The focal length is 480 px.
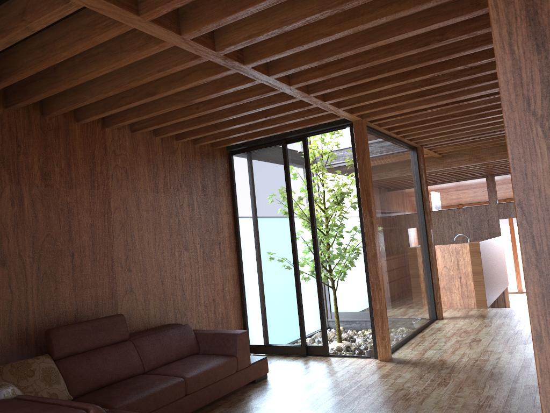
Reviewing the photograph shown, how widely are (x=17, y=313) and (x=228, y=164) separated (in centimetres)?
279

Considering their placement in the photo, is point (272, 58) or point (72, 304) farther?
point (72, 304)

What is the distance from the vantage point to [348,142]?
6.95m

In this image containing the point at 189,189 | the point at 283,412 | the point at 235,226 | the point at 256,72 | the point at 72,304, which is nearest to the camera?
the point at 256,72

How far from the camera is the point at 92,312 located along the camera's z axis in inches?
146

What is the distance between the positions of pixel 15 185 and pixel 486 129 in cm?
505

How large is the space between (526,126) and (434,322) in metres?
6.02

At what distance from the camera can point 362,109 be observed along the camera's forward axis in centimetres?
432

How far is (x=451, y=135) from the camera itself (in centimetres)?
600

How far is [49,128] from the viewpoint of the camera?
359 centimetres

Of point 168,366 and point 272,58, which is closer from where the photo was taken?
point 272,58

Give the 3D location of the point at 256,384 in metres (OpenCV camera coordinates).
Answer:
(-0.23, 1.50, 4.09)

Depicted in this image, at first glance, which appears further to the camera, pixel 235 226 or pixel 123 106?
pixel 235 226

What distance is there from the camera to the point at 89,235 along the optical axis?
377 cm

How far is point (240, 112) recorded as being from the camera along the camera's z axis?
13.1 feet

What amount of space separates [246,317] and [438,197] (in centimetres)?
572

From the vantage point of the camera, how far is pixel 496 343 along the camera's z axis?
15.4ft

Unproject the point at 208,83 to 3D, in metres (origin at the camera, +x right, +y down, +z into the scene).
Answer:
(-0.54, -0.91, 3.45)

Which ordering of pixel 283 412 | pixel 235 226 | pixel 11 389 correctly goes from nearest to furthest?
pixel 11 389 < pixel 283 412 < pixel 235 226

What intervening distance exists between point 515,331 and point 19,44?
17.1ft

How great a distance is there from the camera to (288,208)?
503 centimetres

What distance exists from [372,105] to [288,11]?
1.98 m

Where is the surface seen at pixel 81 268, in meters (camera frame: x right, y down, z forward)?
(-1.56, 0.46, 3.68)
